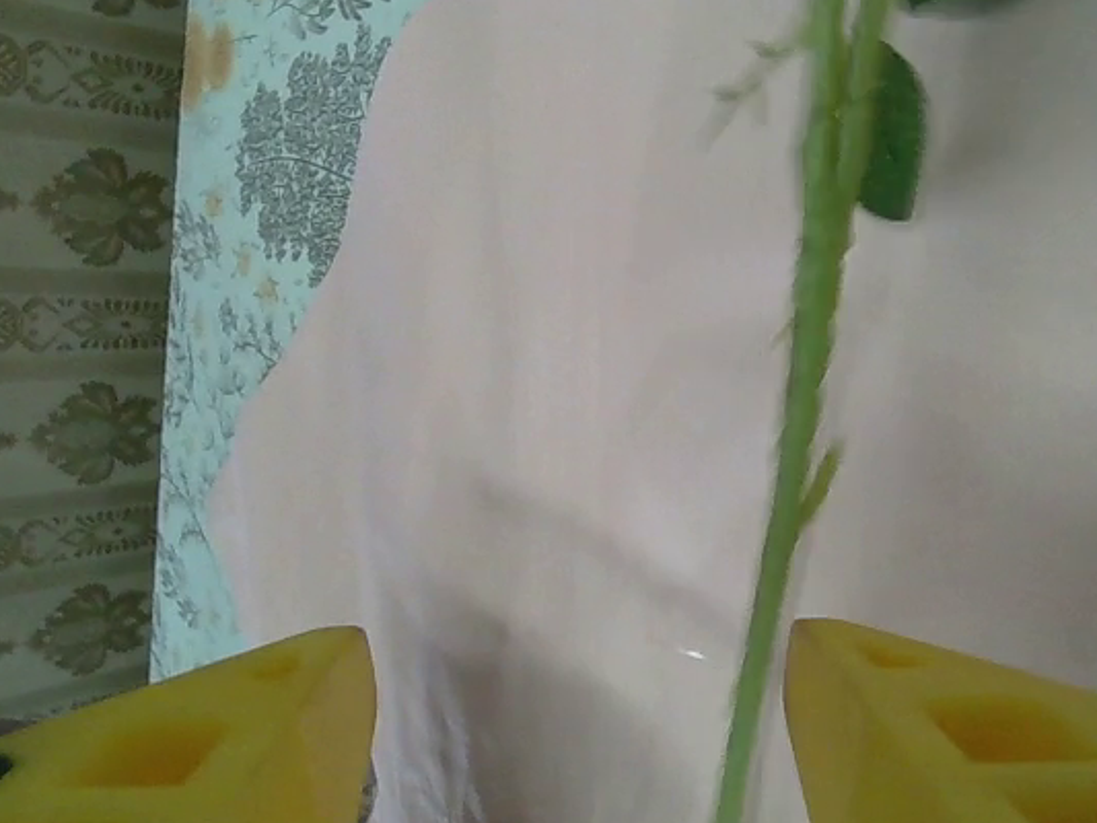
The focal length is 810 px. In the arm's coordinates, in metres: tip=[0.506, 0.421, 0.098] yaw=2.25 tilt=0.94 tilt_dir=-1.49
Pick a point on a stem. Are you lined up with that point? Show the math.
Stem: at (805, 379)
Going straight down, the gripper lands at: (886, 558)
Offset right in the picture ≈ -0.014 m
Offset up in the picture ≈ 0.032 m
Picture right, in the arm's axes = (cos(yaw), sin(yaw)) = (cos(2.25), sin(2.25)) = (-0.628, 0.778)
Picture up, in the arm's axes = (-sin(yaw), cos(yaw)) = (-0.778, -0.628)
Move = offset right × picture right + offset up × picture up = -0.014 × (-0.628, 0.778) + 0.032 × (-0.778, -0.628) = (-0.016, -0.031) m
Target = tip + move = (0.506, 0.421) + (-0.016, -0.031) = (0.490, 0.390) m
Length of the move = √((-0.016)² + (-0.031)²) = 0.035 m
Lined up (within 0.02 m)? 0.035 ≥ 0.02, so no
